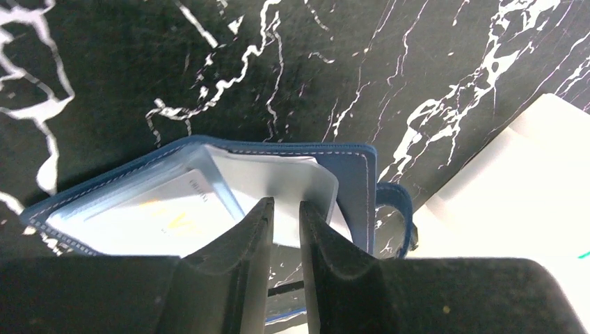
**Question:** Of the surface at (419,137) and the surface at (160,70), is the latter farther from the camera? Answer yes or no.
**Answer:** No.

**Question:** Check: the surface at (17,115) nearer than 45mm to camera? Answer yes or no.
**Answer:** No.

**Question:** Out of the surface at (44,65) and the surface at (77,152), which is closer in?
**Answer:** The surface at (44,65).

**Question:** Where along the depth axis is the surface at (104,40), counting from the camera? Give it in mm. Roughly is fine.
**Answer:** 96mm.

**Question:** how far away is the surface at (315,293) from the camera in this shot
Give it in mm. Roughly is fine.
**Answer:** 81mm.

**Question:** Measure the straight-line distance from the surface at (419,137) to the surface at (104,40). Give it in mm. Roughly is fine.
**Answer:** 182mm.

